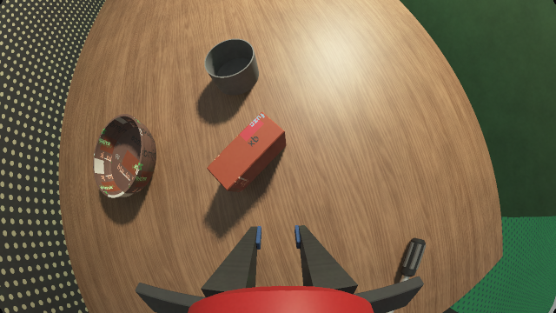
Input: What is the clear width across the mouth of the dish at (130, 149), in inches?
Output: 3.8
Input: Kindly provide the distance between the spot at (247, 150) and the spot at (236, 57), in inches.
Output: 5.5
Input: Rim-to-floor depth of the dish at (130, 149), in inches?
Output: 1.2
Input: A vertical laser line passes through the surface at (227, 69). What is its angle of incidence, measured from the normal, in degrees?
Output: 1
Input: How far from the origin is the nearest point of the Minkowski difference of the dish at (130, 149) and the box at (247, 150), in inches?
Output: 3.4
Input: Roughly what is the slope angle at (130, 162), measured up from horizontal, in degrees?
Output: 0
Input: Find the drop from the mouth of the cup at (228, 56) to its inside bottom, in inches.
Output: 1.4
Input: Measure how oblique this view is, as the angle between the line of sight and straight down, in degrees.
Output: 12
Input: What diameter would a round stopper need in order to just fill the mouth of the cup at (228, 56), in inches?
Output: 2.1
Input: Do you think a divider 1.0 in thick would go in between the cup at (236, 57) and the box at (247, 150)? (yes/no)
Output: yes
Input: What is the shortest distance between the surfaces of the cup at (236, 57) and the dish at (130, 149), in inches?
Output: 3.8
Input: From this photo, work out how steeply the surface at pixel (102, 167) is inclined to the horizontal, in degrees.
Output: 82
